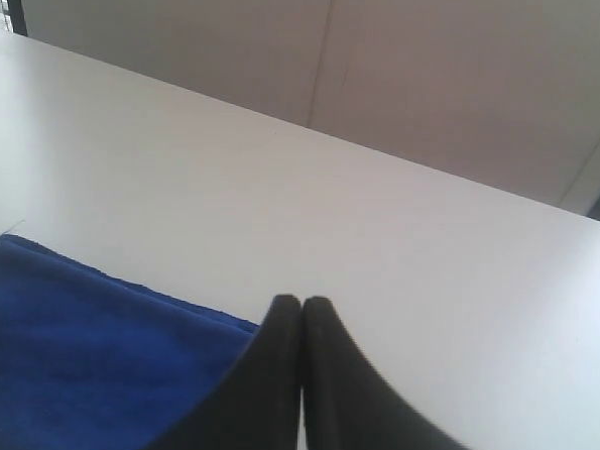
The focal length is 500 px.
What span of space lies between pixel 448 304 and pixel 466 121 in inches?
25.05

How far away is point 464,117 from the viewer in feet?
3.400

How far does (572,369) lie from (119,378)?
15.92 inches

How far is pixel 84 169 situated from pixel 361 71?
0.646 meters

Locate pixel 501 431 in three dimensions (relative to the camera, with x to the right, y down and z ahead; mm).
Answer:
(166, 169, 421)

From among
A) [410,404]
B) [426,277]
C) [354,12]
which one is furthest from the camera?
[354,12]

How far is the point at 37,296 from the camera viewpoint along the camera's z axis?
0.445m

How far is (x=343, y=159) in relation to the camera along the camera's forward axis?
0.686m

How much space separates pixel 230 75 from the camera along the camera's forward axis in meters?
1.149

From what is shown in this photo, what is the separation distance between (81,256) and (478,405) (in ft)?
1.290

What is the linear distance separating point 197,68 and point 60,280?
822 mm

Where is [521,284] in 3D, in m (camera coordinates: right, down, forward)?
(0.243, 0.064, 0.552)

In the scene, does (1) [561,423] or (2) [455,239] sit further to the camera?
(2) [455,239]

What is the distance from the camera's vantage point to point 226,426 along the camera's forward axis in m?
0.067

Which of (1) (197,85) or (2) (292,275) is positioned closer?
(2) (292,275)

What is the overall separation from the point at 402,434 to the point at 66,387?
387 millimetres

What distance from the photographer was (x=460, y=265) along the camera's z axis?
559 mm

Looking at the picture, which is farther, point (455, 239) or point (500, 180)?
point (500, 180)

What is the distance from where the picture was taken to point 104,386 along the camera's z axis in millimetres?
393

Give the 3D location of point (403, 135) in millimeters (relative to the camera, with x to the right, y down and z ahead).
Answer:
(233, -200, 1108)

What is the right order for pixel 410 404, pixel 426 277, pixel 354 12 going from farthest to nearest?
pixel 354 12
pixel 426 277
pixel 410 404

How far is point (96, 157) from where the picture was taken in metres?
0.616

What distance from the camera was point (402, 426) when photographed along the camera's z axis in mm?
69
